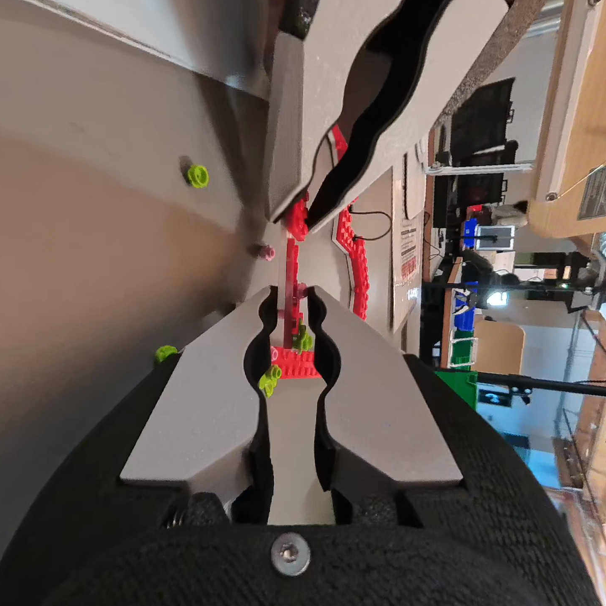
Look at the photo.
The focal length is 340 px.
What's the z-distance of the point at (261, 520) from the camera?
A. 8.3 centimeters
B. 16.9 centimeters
B
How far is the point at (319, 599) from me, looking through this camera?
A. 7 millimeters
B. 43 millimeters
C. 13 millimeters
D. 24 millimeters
B
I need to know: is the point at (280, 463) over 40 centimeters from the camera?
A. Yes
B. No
B
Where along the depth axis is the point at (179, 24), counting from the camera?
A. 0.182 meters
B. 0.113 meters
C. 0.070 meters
B
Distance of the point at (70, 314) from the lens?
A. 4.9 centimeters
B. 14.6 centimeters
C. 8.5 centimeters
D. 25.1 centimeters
C
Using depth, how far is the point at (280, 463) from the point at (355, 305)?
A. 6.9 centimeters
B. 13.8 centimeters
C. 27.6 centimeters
B
